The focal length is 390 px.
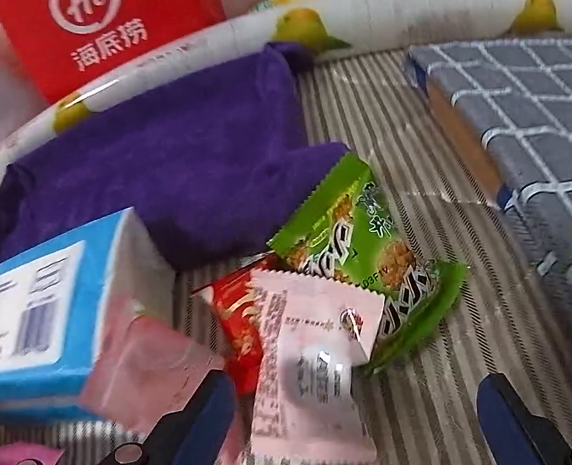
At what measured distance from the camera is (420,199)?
21.2cm

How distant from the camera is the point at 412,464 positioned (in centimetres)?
12.4

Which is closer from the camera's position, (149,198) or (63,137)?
(149,198)

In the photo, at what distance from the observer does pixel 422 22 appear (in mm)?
314

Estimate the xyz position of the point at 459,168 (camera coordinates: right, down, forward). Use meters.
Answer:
(0.105, -0.042, 0.219)

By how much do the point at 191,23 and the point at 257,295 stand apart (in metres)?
0.329

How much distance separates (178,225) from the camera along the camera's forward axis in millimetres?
199

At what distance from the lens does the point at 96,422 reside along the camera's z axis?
0.176 metres

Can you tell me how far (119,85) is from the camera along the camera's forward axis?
34.2 cm

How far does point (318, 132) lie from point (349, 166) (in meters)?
0.145

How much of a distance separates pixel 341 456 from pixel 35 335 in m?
0.145

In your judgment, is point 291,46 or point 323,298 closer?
point 323,298

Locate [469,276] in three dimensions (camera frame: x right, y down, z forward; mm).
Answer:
(88, 20, 171)

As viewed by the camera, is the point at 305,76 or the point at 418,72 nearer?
the point at 418,72

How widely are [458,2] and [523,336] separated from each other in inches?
12.44

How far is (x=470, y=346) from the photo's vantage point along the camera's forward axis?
0.488 feet

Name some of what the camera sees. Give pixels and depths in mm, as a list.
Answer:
- red packet (239,313): 168 mm
- green packet (366,255): 139 mm
- blue box (35,313): 155 mm
- pink packet (310,381): 134 mm

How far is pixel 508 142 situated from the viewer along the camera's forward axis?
16.6cm
